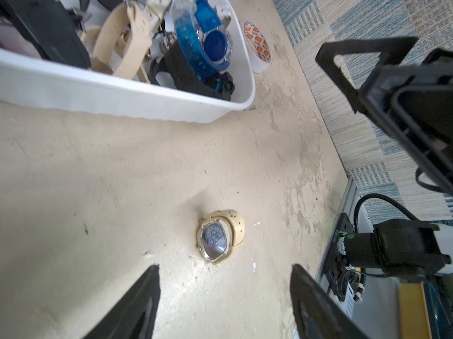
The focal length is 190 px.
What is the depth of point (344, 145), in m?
0.606
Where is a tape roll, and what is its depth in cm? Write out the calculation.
Location: (258, 44)
Edges: (249, 22), (264, 70)
Size in the image = sqrt((264 - 249)**2 + (70 - 22)**2) = 50 px
Physical size ~ 9.4 cm
Depth = focal length * physical size / size in the image = 190 * 9.4 / 50 = 35.7 cm
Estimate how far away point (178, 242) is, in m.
0.179
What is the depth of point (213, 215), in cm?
18.4
